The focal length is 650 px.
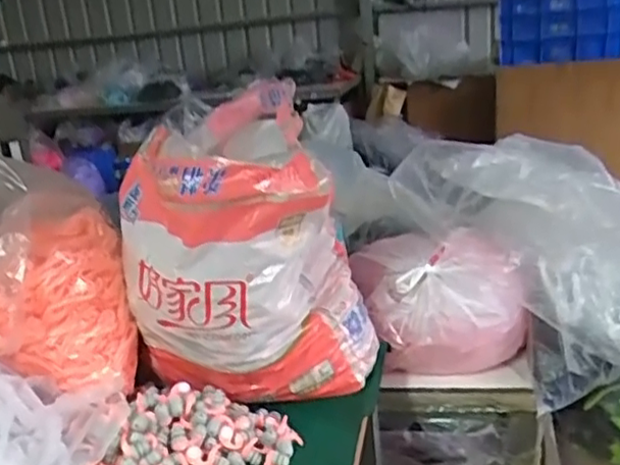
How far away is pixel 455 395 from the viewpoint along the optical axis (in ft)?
2.57

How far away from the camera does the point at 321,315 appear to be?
636 mm

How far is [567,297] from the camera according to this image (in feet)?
2.50

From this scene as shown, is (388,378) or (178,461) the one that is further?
(388,378)

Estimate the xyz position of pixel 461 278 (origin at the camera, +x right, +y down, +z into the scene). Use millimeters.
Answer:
(185, 57, 796)

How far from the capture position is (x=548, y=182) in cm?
80.6

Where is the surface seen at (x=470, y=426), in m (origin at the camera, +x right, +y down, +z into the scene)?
(0.194, 0.234, 0.785)

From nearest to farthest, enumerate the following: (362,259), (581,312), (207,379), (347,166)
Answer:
(207,379) < (581,312) < (362,259) < (347,166)

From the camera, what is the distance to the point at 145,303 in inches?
23.26

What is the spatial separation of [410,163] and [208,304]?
454mm

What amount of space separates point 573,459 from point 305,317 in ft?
1.54

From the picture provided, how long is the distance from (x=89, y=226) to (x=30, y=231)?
0.238 ft

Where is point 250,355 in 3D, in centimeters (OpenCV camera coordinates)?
(-5.2, 10.8, 57.0)

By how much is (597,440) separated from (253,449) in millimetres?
513

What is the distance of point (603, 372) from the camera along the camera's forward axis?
753 millimetres

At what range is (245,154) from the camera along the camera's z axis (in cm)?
74.0

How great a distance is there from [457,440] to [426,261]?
8.69 inches

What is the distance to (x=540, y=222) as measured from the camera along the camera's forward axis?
0.80 metres

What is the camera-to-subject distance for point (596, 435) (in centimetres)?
84.2

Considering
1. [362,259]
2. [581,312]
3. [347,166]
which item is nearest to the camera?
[581,312]

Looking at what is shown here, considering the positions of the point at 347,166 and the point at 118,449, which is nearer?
the point at 118,449

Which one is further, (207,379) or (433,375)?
(433,375)

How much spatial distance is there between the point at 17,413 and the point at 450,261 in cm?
51.1
